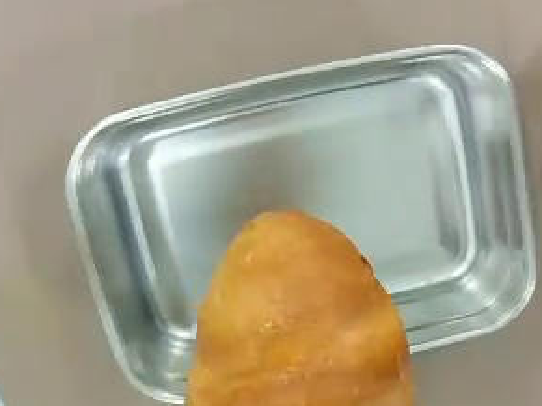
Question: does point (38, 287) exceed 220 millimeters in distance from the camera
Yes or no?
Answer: yes

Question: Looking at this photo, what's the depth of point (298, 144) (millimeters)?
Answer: 315

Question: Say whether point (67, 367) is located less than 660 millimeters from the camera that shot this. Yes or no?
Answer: yes

